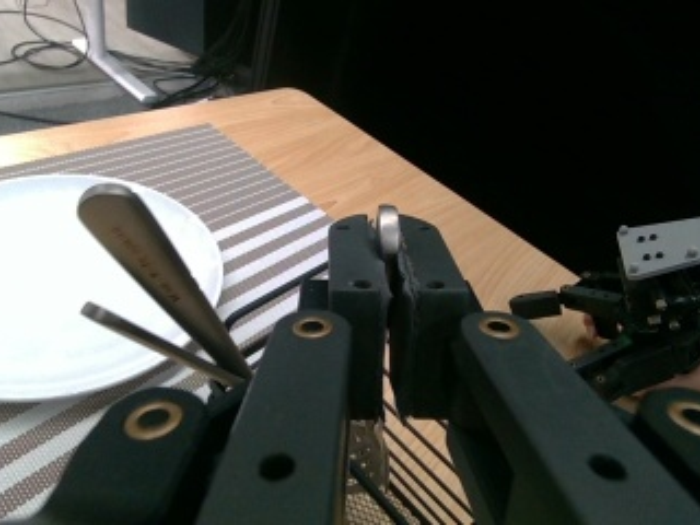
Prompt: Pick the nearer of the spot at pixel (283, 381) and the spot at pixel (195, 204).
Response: The spot at pixel (283, 381).

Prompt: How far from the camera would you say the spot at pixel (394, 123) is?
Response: 126.4 cm.

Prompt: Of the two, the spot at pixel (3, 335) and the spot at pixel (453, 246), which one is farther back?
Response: The spot at pixel (453, 246).

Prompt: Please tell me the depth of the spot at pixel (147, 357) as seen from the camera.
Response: 27.8 cm.

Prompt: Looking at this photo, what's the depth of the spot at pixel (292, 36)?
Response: 144.7 cm.

